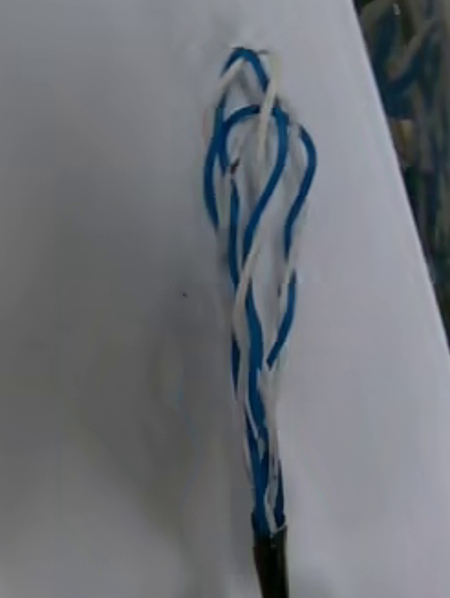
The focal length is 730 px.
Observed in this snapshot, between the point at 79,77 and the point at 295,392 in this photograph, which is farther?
the point at 295,392

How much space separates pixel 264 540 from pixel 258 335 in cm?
3.5

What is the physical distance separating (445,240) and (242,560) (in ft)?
0.192

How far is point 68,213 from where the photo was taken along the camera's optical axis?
9.3cm

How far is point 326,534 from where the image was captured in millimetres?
119

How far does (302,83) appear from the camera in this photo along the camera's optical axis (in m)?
0.093

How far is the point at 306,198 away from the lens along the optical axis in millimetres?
98

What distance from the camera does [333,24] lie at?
0.298 ft

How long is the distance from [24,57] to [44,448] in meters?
0.055

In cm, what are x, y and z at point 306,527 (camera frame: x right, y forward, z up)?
(1.3, 11.8, -3.6)

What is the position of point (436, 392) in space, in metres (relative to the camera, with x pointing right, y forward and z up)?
(0.031, 0.113, -0.014)

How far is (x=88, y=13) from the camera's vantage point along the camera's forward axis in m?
0.085

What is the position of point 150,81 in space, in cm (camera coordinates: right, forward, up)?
(-0.9, 8.9, 2.7)

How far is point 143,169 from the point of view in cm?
9.3

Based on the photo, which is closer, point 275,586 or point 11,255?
point 11,255

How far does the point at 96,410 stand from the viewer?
0.341 feet

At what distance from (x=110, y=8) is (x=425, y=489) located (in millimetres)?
86

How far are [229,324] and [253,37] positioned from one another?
0.038 m

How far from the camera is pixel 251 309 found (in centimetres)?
10.2

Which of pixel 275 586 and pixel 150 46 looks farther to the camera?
pixel 275 586

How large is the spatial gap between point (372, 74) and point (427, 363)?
43 mm
